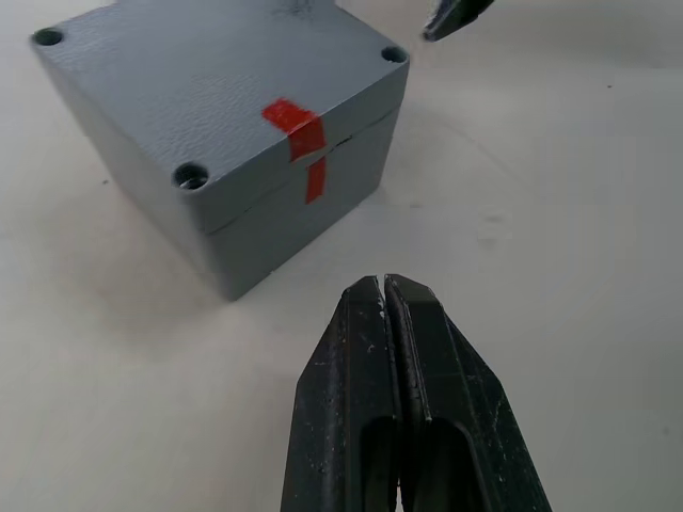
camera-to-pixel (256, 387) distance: 12.9 centimeters
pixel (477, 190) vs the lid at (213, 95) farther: Pixel (477, 190)
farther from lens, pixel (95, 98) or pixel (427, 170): Pixel (427, 170)
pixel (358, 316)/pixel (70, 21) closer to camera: Pixel (358, 316)
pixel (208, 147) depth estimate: 10.1 centimeters
